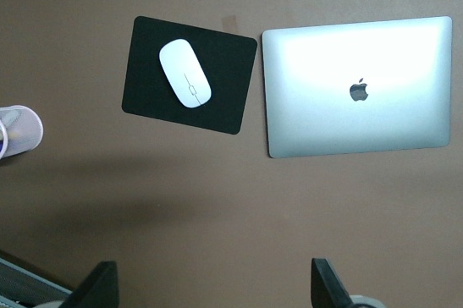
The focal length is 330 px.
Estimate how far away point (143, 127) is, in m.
0.562
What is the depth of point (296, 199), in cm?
57.4
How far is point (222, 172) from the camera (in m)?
0.571
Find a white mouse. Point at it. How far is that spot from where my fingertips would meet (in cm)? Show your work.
Where the fingertips would meet: pixel (216, 267), depth ≈ 16.4 cm
White mouse: pixel (182, 69), depth ≈ 52.3 cm
Forward = object depth - fingertip depth = 52.3 - 16.4 = 35.9 cm
Right of the fingertips ≈ -7.7 cm
Down from the fingertips ≈ -17.9 cm
Total distance = √(forward² + right² + down²) = √(35.9² + (-7.7)² + (-17.9)²) = 40.8 cm
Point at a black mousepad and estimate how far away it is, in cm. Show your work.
Position in the image: (226, 55)
Edges: (128, 63), (248, 87)
Size in the image = √((248 - 128)² + (87 - 63)²) = 122 px
Real size ≈ 20.3 cm
Distance from the camera = focal length × real size / size in the image = 330 × 20.3 / 122 = 54.9 cm
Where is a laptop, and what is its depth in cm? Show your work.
Position in the image: (365, 86)
Edges: (265, 94), (449, 81)
Size in the image = √((449 - 265)² + (94 - 81)²) = 184 px
Real size ≈ 30.1 cm
Distance from the camera = focal length × real size / size in the image = 330 × 30.1 / 184 = 54.0 cm
